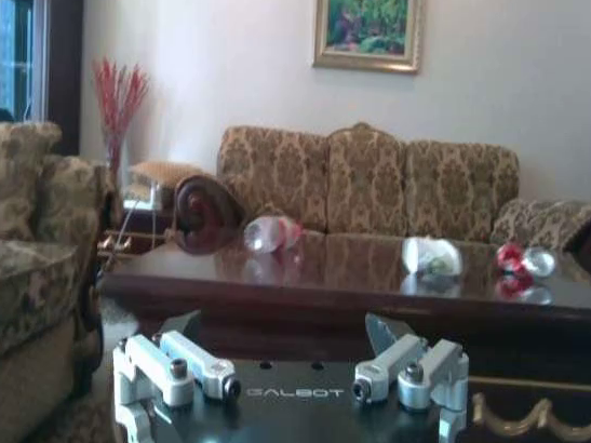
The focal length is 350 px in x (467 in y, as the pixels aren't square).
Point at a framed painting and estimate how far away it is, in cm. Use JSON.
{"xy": [367, 12], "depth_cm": 268.4}
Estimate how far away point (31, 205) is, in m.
1.20
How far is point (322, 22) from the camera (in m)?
2.69
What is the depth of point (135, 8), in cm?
273.0
